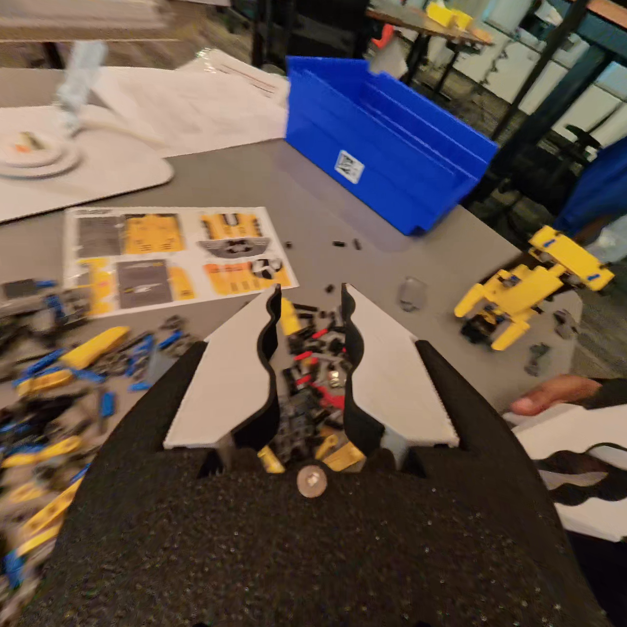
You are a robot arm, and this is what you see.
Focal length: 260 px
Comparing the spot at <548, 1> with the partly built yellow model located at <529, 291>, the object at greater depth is the spot at <548, 1>.
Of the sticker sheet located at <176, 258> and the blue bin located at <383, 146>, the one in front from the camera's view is the sticker sheet.
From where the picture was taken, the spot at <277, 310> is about 12.9 cm away.
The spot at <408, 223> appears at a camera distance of 37.8 cm.
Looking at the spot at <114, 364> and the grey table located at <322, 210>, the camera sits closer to the spot at <114, 364>.
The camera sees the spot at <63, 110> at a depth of 29.1 cm.
